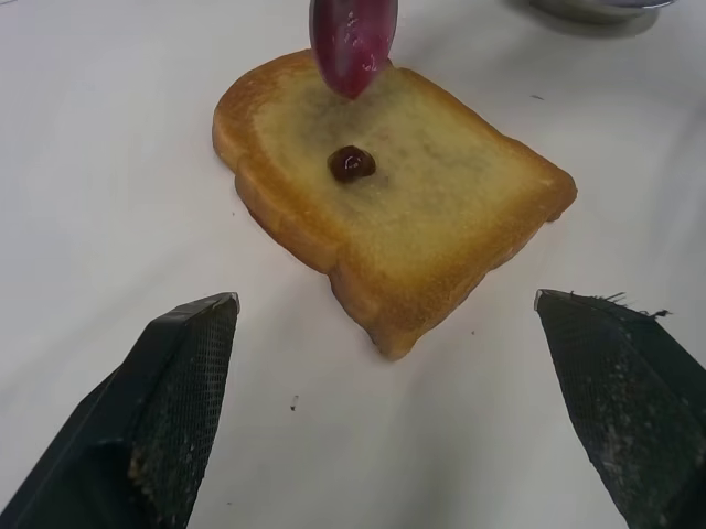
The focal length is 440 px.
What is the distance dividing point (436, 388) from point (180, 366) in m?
0.097

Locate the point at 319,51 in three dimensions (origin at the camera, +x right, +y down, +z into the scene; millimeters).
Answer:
(-10, -64, 125)

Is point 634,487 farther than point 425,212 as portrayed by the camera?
No

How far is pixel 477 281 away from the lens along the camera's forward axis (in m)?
0.157

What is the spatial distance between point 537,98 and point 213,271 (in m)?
0.195

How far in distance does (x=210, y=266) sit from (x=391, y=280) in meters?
0.069

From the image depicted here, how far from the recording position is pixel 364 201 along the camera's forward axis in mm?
155

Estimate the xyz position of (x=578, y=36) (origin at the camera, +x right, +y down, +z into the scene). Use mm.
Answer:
(145, -152, 278)

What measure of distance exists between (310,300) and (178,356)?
9.0 centimetres

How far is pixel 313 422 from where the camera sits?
13.5 cm

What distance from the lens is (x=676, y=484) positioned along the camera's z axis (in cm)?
6.0

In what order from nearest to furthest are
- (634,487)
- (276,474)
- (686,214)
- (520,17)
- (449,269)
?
(634,487) < (276,474) < (449,269) < (686,214) < (520,17)

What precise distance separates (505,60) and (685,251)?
0.142 m

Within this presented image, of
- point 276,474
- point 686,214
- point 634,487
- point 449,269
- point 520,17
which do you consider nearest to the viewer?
point 634,487

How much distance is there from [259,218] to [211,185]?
1.17 inches

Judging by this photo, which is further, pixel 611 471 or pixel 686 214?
pixel 686 214

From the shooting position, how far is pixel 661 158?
223 mm

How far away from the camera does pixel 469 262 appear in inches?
5.89

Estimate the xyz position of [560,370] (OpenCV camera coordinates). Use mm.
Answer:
(44, 21, 92)

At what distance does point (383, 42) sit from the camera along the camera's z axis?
5.15 inches

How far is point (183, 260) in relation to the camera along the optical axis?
6.32 inches

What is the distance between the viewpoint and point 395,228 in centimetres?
15.0

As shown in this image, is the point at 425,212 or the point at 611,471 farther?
the point at 425,212
